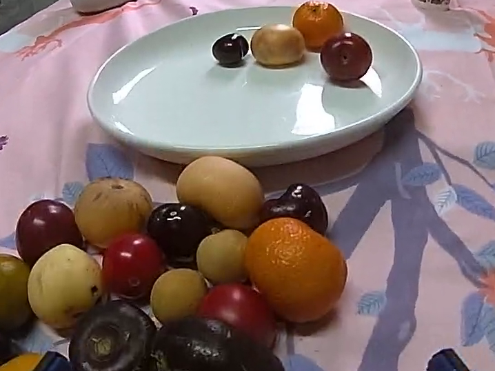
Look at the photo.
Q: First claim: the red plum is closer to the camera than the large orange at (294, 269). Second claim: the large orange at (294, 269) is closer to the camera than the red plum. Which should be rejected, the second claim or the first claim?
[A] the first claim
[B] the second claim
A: [A]
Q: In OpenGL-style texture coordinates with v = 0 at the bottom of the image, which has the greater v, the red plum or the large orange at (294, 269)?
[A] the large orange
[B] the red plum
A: [B]
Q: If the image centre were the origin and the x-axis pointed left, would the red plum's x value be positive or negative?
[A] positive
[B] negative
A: [B]
